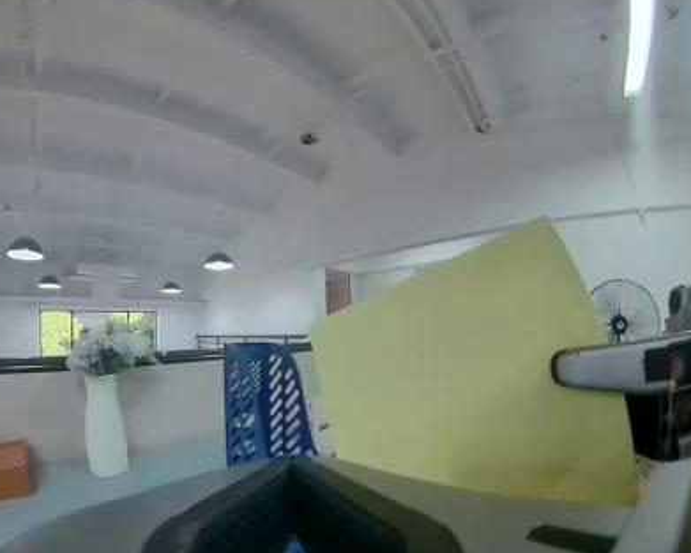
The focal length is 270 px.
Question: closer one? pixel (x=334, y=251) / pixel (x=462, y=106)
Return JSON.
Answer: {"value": "pixel (x=462, y=106)"}

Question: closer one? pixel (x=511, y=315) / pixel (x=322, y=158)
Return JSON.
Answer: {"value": "pixel (x=511, y=315)"}

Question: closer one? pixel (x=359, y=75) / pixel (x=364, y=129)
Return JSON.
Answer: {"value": "pixel (x=359, y=75)"}

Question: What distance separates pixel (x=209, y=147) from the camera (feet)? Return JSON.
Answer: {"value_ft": 11.1}

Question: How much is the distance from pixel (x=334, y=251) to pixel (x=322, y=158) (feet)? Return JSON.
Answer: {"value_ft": 4.9}

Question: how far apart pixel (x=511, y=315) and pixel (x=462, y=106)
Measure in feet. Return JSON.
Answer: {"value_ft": 11.2}

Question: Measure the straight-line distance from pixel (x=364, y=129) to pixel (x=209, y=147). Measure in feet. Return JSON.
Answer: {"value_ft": 7.0}

